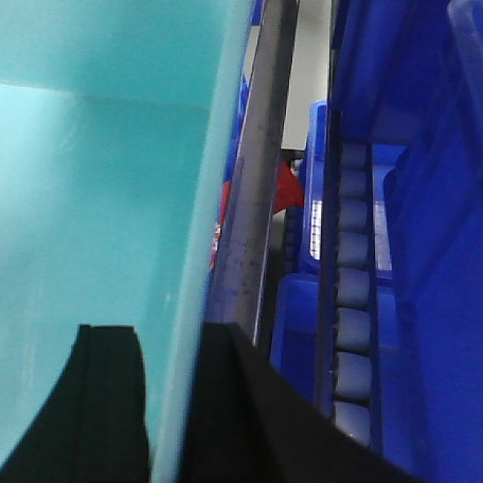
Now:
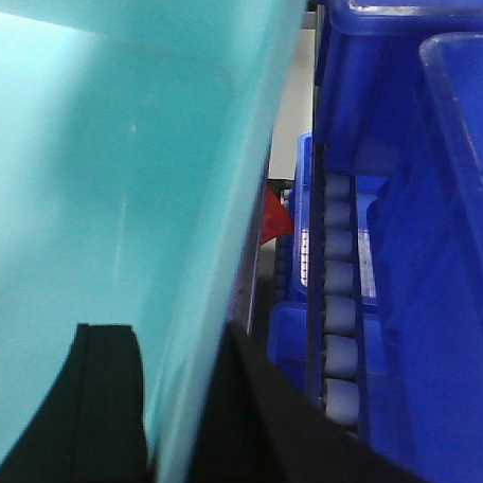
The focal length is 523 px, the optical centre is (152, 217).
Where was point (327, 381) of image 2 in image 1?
[339, 355]
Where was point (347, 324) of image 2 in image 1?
[361, 297]
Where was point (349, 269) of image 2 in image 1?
[363, 241]
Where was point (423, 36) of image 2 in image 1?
out of view
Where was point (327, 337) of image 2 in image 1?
[340, 310]
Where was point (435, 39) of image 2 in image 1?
out of view
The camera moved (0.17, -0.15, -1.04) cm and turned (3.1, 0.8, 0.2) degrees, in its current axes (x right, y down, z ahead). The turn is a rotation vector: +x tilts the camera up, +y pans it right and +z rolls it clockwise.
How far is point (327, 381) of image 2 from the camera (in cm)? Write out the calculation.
Match in image 1: (339, 355)
Lens distortion: small
With the camera's turn undone = (339, 355) rotated by (-3.1, -0.8, -0.2) degrees = (334, 384)
Shift in x = 334 - 327 = 7 px, too small to triangulate
Estimated depth: about 40.9 cm
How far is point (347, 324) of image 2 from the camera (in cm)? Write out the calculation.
Match in image 1: (361, 297)
Lens distortion: small
With the camera's turn undone = (361, 297) rotated by (-3.1, -0.8, -0.2) degrees = (355, 325)
Shift in x = 355 - 347 = 8 px, too small to triangulate
Estimated depth: about 40.8 cm
